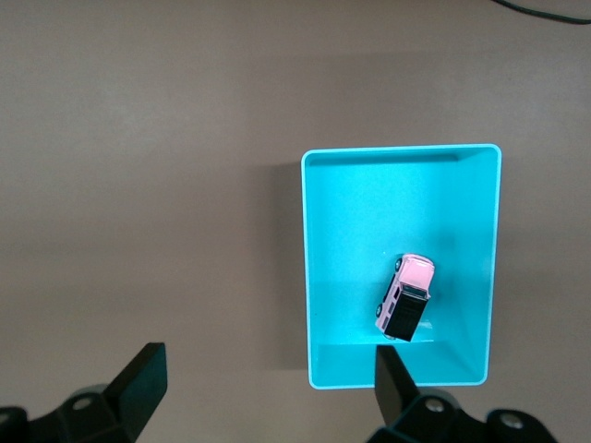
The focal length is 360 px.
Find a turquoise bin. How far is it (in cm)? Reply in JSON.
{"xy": [379, 203], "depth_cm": 54.1}
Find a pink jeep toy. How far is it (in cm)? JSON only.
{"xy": [399, 313], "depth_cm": 51.4}
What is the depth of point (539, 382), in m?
0.590
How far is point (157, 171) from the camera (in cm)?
53.6
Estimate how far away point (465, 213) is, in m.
0.510
